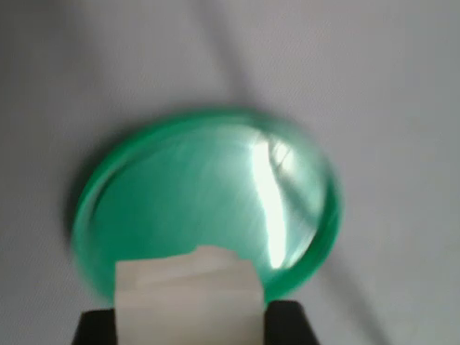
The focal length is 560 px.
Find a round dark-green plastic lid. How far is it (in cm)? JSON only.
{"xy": [236, 180], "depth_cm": 18.2}
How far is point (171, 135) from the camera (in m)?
0.172
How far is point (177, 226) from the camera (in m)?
0.188
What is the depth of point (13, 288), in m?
0.198
